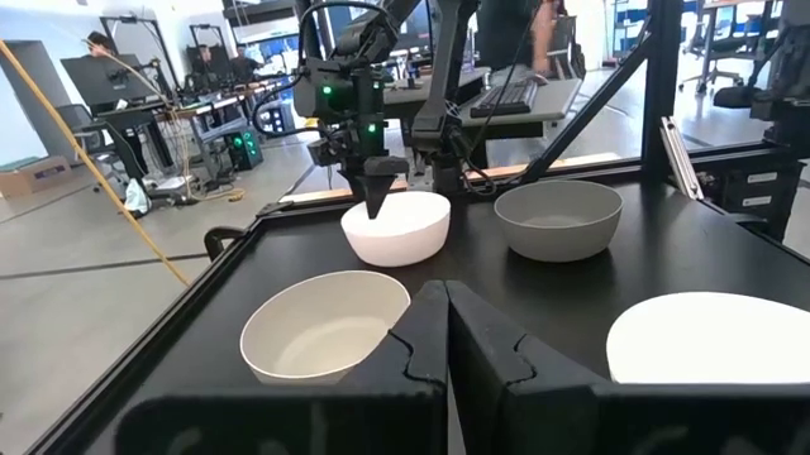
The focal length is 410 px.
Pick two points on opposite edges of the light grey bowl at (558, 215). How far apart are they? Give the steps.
Actual span: about 14.0 cm
Opposite edges: (500, 221), (618, 221)
Span in the image = 618 - 500 = 118 px
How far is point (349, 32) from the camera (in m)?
0.564
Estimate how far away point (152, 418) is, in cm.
3.6
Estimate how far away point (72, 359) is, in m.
2.006
